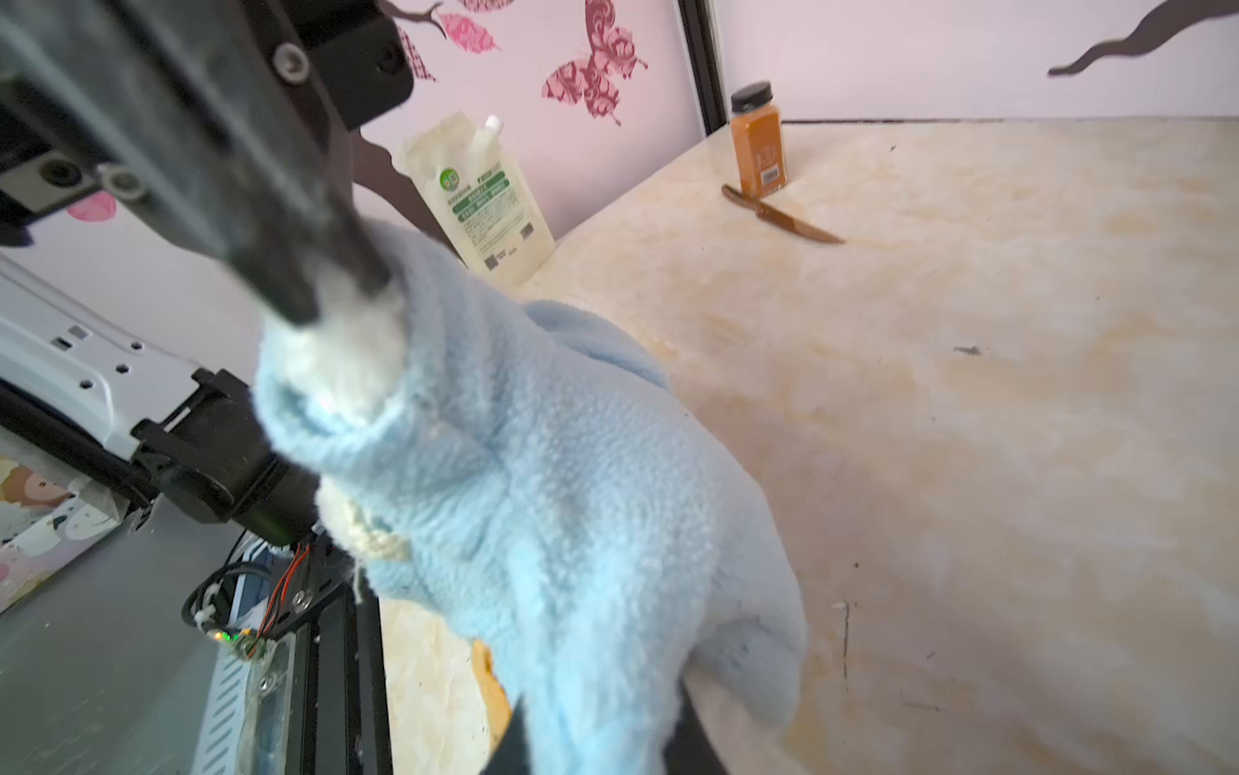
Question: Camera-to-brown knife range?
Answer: 484 mm.

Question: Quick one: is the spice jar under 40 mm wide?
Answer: No.

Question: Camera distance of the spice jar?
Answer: 469 mm.

